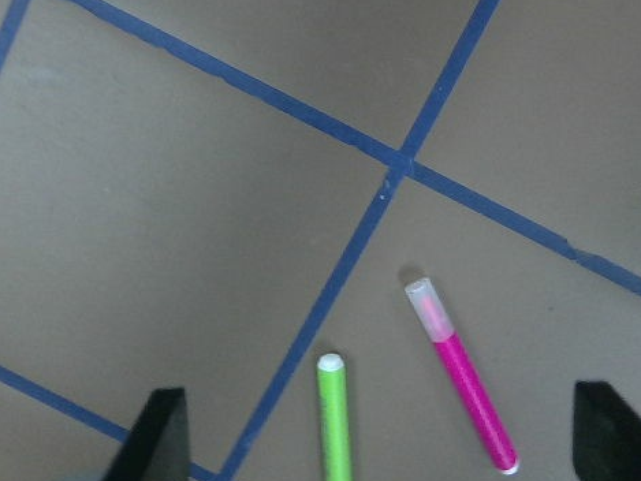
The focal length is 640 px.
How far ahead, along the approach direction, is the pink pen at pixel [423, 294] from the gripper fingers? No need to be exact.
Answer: around 21 cm
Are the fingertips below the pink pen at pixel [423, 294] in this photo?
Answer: yes
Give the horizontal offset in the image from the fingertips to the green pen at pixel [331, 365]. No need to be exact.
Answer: 1 cm to the left
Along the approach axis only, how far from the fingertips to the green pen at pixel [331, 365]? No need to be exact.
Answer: around 21 cm
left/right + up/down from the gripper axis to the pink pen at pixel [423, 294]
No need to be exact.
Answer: 4 cm to the right and 4 cm down
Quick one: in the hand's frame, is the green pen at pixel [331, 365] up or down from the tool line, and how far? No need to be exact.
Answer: 8 cm down
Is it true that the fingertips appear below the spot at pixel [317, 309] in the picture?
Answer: yes
